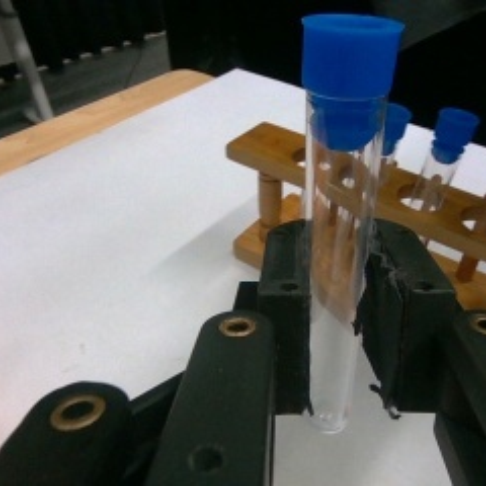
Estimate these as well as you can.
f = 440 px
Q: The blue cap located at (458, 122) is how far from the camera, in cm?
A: approximately 18.3cm
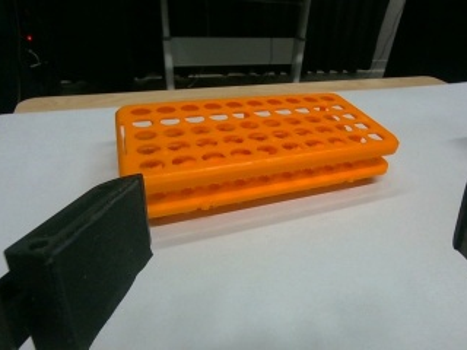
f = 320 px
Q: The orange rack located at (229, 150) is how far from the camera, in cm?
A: approximately 25.5cm
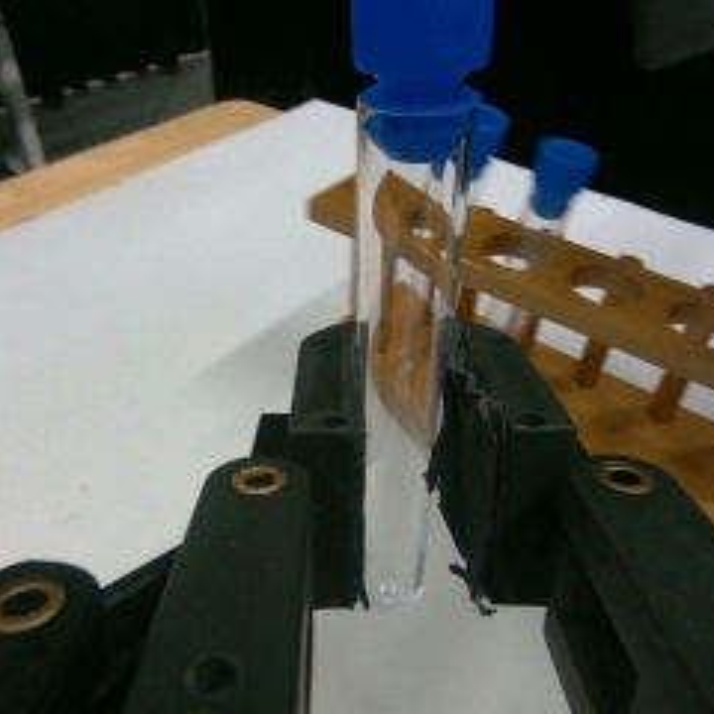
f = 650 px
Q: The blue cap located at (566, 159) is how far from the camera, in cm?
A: approximately 18.6cm
